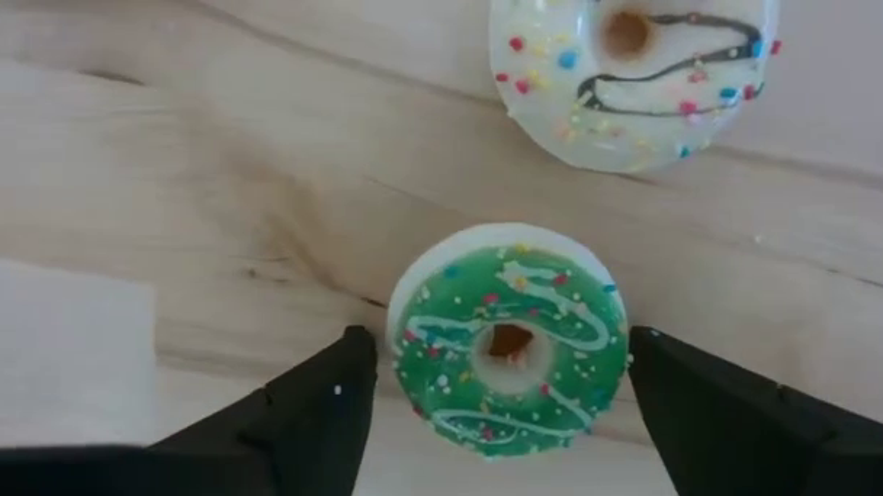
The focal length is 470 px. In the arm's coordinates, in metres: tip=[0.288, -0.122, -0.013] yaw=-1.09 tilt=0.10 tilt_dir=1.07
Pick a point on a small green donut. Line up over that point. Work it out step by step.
Small green donut: at (509, 348)
Going straight down, the gripper lands at: (504, 345)
Gap right in the picture ~ 0.001 m
Gap up in the picture ~ 0.003 m
Picture right, in the arm's axes = (cos(yaw), sin(yaw)) = (cos(-1.09), sin(-1.09)) = (0.462, -0.887)
Picture up, in the arm's axes = (-sin(yaw), cos(yaw)) = (0.887, 0.462)
Move = gap right * picture right + gap up * picture up = 0.001 * (0.462, -0.887) + 0.003 * (0.887, 0.462) = (0.003, 0.000) m
Target = tip + move = (0.288, -0.122) + (0.003, 0.000) = (0.291, -0.122) m
Distance to move = sqrt(0.003**2 + 0.000**2) = 0.003 m
Lined up before moving (within 0.02 m)? 0.003 < 0.02, so yes
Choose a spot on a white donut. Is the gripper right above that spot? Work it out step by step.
White donut: at (632, 73)
Going straight down, the gripper lands at: (504, 345)
Gap right in the picture ~ 0.020 m
Gap up in the picture ~ 0.057 m
Picture right, in the arm's axes = (cos(yaw), sin(yaw)) = (cos(-1.09), sin(-1.09)) = (0.462, -0.887)
Picture up, in the arm's axes = (-sin(yaw), cos(yaw)) = (0.887, 0.462)
Move = gap right * picture right + gap up * picture up = 0.020 * (0.462, -0.887) + 0.057 * (0.887, 0.462) = (0.060, 0.009) m
Target = tip + move = (0.288, -0.122) + (0.060, 0.009) = (0.348, -0.113) m
Distance to move = sqrt(0.060**2 + 0.009**2) = 0.061 m
Lined up (within 0.02 m)? 0.061 >= 0.02, so no
